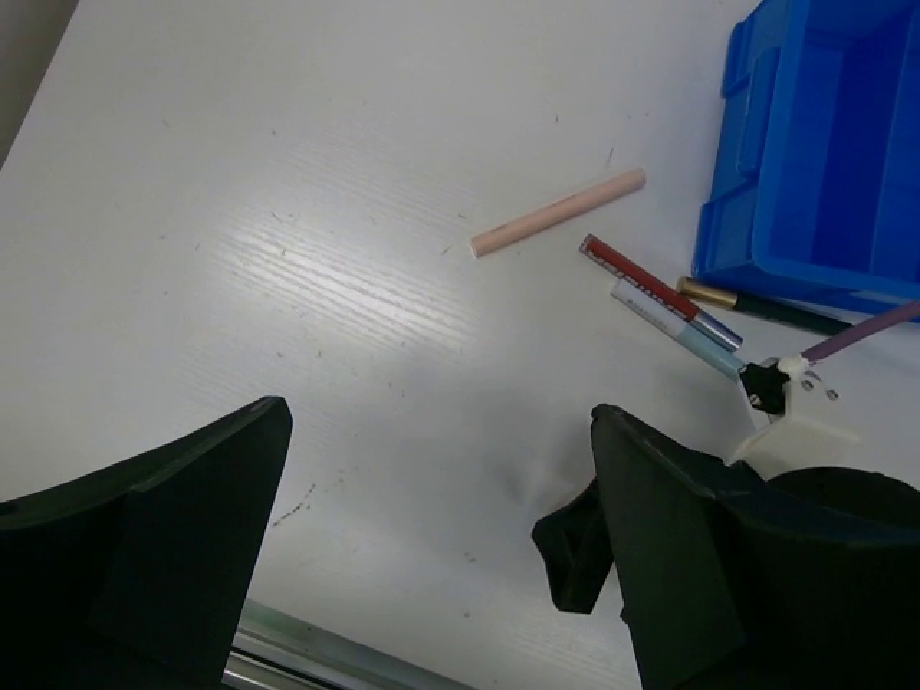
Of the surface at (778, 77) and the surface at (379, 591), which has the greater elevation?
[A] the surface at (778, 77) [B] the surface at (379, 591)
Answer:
A
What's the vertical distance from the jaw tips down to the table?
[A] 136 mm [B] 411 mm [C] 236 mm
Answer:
C
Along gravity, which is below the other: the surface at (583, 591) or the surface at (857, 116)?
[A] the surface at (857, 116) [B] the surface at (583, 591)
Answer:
A
